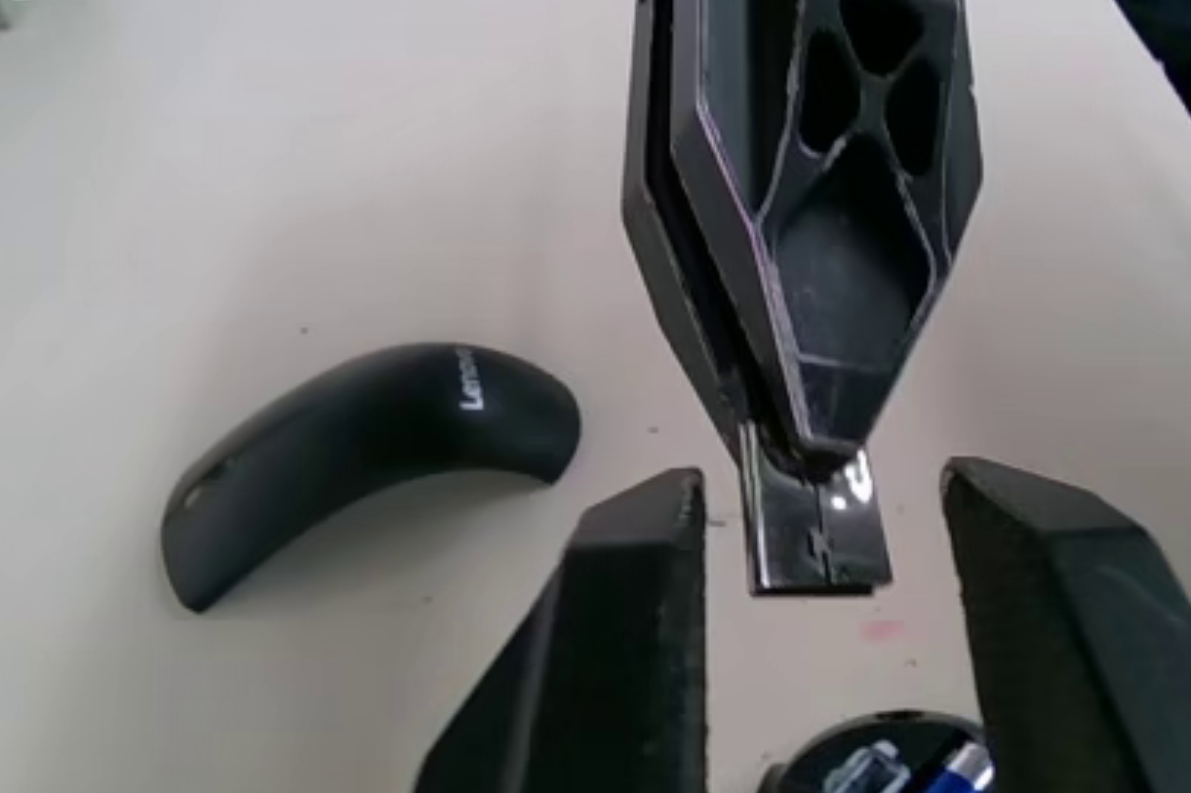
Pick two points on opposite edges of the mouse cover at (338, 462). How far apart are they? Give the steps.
True size ≈ 11.0 cm
Edges: (162, 527), (560, 382)
Size in the image = √((560 − 162)² + (527 − 382)²) = 424 px
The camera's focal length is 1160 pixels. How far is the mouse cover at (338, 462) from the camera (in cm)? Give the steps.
Distance = focal length × true size / size in the image = 1160 × 11.0 / 424 = 30.1 cm
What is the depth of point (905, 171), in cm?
10.4
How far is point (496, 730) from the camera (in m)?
0.07
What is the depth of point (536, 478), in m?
0.30
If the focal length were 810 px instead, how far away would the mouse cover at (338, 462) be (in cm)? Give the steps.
Distance = focal length × true size / size in the image = 810 × 11.0 / 424 = 21.0 cm
